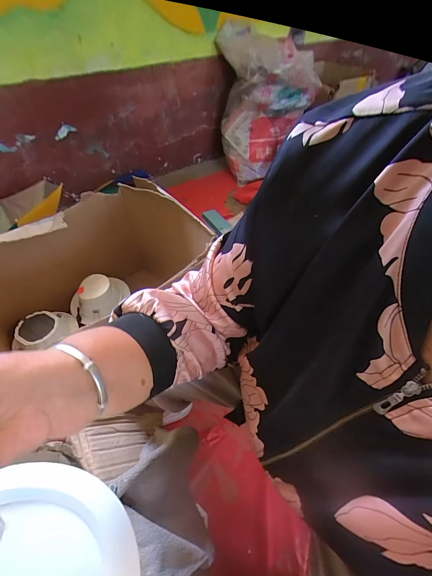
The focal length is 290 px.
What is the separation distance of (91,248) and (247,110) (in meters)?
0.987

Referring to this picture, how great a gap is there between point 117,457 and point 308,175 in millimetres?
449

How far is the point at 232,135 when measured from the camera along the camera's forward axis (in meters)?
1.504

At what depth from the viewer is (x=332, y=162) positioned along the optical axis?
0.194 meters

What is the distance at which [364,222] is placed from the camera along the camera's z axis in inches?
6.99

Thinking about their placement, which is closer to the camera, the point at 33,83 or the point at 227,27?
the point at 227,27

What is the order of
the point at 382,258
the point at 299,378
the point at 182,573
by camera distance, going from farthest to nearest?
the point at 182,573
the point at 299,378
the point at 382,258

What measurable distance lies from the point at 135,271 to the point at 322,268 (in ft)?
3.356

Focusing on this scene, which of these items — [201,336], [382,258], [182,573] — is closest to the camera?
[382,258]

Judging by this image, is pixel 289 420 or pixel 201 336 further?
pixel 201 336

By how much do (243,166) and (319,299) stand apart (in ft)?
4.785

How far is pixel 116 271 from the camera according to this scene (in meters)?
1.101

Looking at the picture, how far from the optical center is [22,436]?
0.580ft

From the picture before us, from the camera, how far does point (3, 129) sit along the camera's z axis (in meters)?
1.218

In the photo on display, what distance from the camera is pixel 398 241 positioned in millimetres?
165

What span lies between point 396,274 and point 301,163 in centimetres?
9.6

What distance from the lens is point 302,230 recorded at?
20.7 cm

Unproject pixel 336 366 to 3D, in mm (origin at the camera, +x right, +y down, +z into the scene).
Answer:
(89, 58, 217)

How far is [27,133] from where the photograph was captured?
4.215 ft

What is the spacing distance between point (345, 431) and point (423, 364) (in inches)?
3.74

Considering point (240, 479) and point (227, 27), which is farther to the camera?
point (227, 27)

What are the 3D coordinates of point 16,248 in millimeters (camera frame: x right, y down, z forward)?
(-532, -105, 782)

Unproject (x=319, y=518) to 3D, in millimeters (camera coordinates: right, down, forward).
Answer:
(95, 212, 270)
